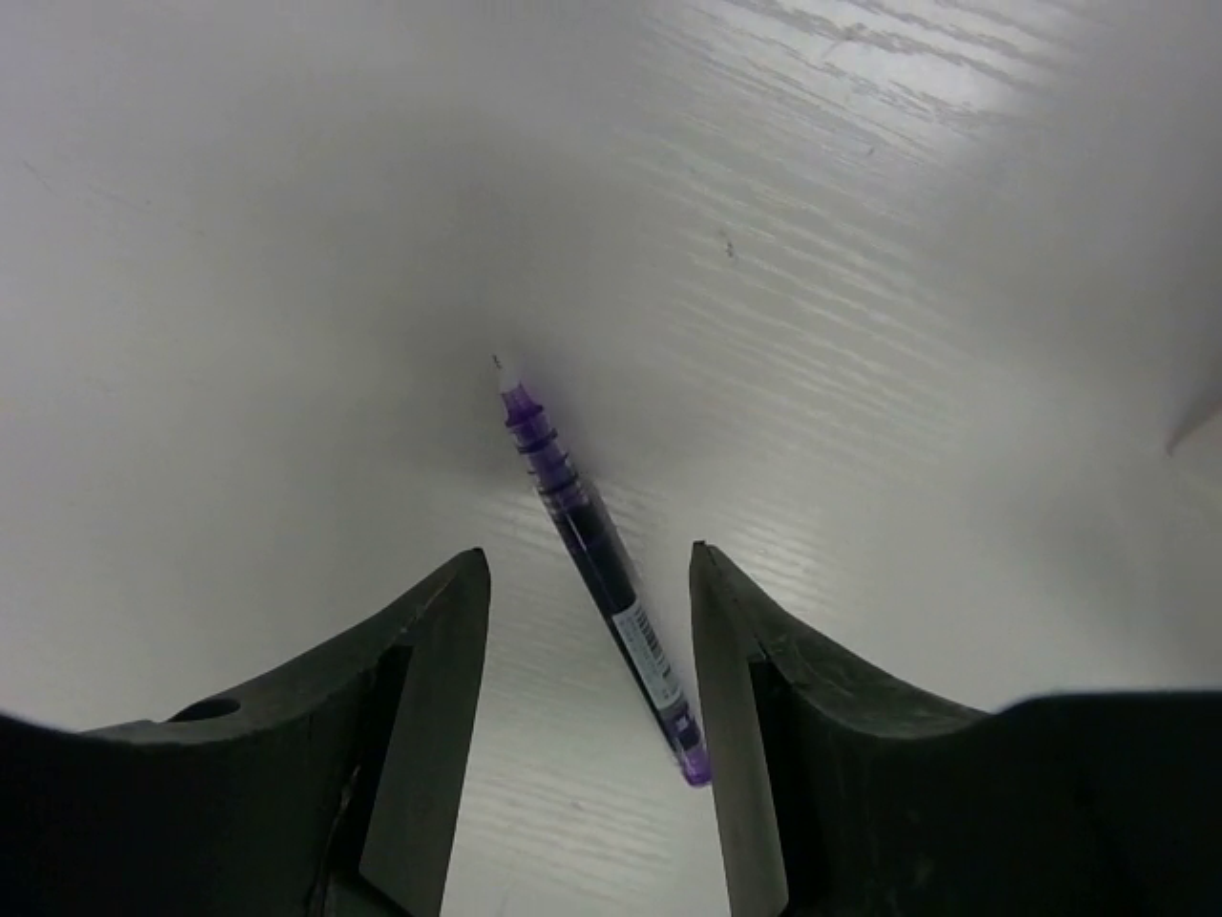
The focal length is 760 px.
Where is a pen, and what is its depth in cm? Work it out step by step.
Location: (587, 530)
Edges: (583, 580), (625, 558)
Span in the image = sqrt((625 - 583)^2 + (580 - 558)^2) = 47 px
Real span ≈ 1.1 cm
Depth = focal length * real span / span in the image = 760 * 1.1 / 47 = 17.8 cm
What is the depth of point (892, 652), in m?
0.196
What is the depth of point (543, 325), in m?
0.163
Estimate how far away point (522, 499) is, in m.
0.180
